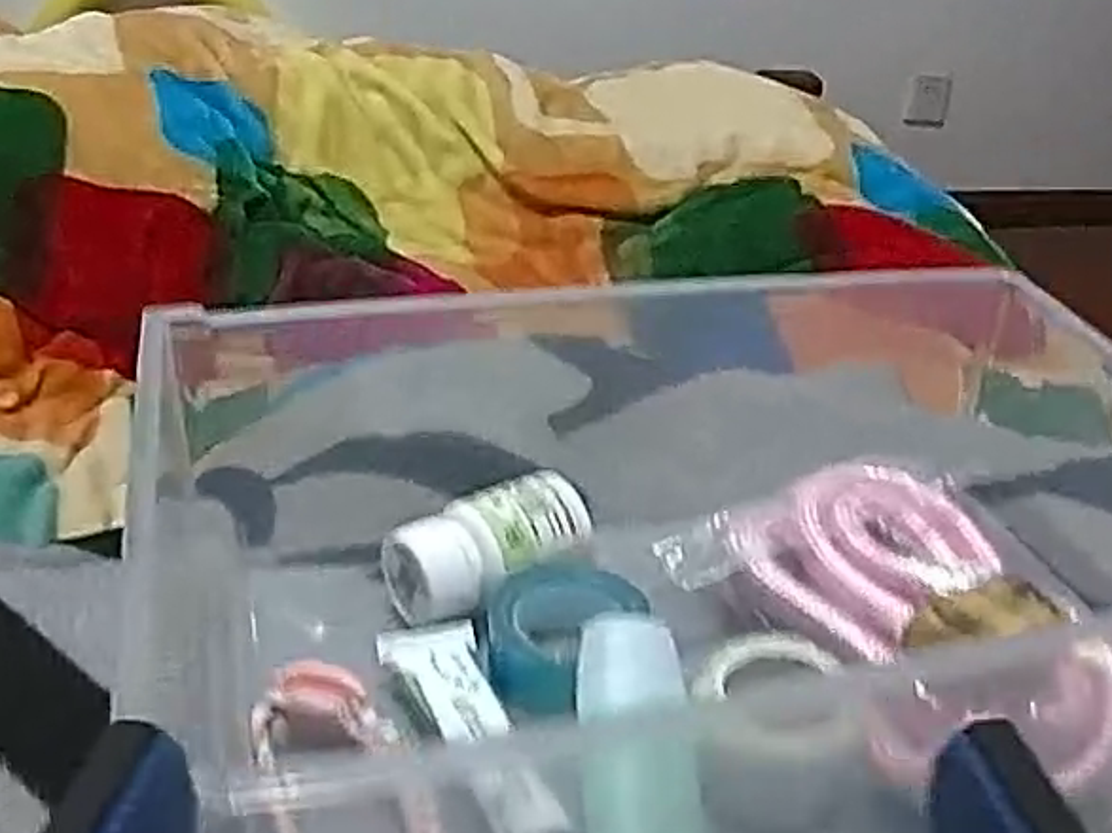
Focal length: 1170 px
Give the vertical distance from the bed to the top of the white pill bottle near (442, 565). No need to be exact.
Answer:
roughly 3 centimetres
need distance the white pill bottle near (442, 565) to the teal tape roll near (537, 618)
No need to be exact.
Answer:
roughly 3 centimetres
